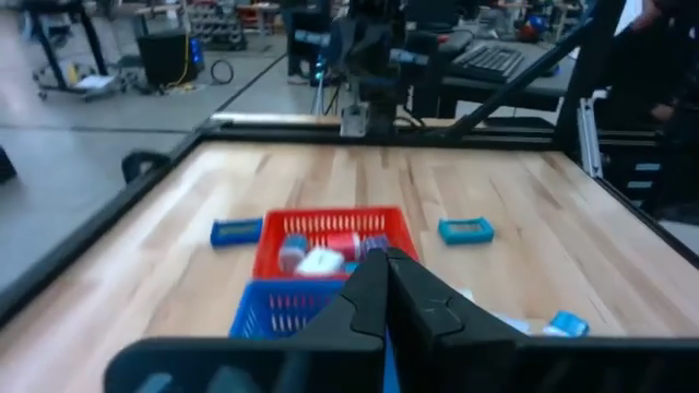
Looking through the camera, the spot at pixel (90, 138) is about 2.78 m away.
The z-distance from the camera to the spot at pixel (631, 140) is 0.69 m.
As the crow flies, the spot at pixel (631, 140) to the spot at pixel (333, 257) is 0.68 m.
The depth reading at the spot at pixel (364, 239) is 0.39 m.
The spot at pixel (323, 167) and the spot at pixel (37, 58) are 5.72 m apart.
